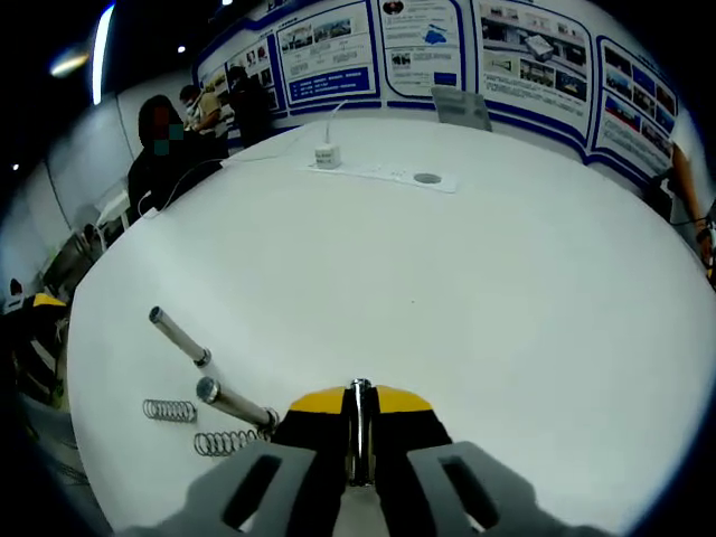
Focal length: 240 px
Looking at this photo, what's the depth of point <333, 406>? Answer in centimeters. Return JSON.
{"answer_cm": 8.4}

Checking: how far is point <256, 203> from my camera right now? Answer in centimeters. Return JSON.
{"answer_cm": 31.4}

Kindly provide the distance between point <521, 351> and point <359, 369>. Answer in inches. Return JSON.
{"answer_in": 4.3}

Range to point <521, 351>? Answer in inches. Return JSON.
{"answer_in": 4.9}

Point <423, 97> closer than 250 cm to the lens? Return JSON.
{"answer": true}

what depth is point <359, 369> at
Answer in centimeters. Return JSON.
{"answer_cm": 13.3}

